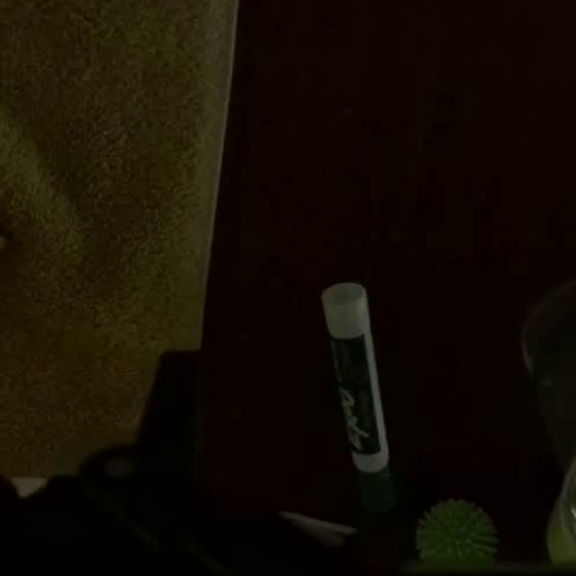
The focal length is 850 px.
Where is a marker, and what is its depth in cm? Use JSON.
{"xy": [354, 387], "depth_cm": 36.3}
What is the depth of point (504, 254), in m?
0.358
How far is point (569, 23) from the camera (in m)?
0.316
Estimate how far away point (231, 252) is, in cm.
34.7
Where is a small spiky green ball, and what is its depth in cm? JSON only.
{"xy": [458, 534], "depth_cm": 41.1}
